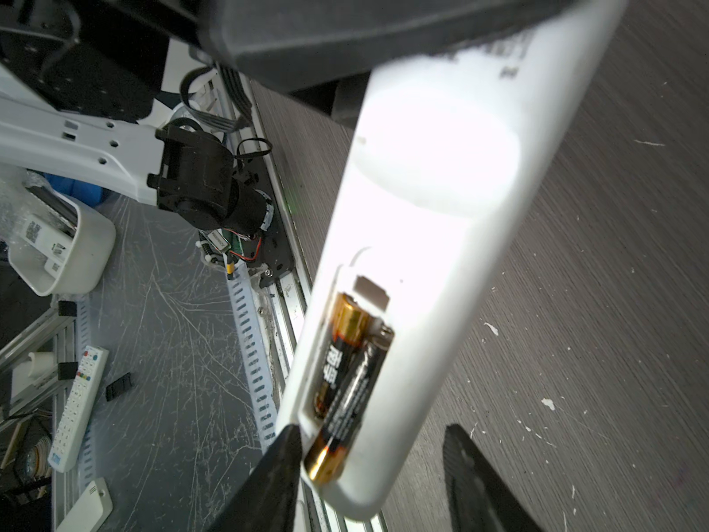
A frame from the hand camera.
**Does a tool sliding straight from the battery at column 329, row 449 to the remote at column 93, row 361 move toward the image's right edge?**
No

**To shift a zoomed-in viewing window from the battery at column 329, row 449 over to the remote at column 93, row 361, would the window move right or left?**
Left

